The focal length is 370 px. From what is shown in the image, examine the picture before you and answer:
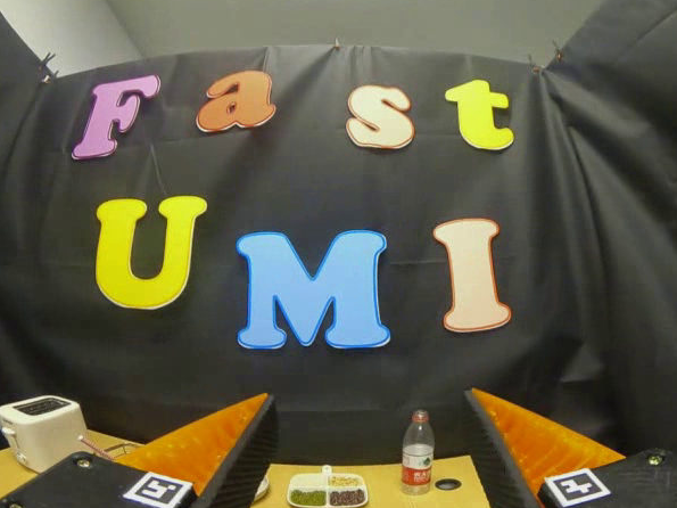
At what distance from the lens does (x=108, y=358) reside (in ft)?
2.657

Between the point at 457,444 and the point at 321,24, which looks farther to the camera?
the point at 321,24

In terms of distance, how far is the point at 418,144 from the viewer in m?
0.934

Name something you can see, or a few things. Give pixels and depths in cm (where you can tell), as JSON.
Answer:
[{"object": "divided dish", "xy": [327, 492], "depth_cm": 61.1}, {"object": "white toaster", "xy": [33, 432]}, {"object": "water bottle", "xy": [418, 455]}]

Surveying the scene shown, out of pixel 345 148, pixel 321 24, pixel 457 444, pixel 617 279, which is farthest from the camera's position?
pixel 321 24

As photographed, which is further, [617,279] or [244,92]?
[244,92]

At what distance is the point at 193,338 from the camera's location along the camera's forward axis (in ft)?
2.744

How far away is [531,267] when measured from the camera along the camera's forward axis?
839 millimetres

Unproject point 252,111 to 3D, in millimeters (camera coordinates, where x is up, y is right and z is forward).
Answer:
(468, -259, 974)

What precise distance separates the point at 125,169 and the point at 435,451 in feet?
3.991

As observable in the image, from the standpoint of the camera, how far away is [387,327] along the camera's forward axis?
835 mm

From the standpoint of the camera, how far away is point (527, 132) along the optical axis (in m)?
0.941

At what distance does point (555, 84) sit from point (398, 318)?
1007 millimetres

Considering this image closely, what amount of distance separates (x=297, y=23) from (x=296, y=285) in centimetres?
226.6

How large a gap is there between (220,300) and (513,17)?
99.63 inches

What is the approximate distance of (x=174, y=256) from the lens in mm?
868

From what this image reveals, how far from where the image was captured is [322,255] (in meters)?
0.873

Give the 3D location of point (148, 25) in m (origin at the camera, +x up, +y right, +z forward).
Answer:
(1.901, -1.470, 1.946)
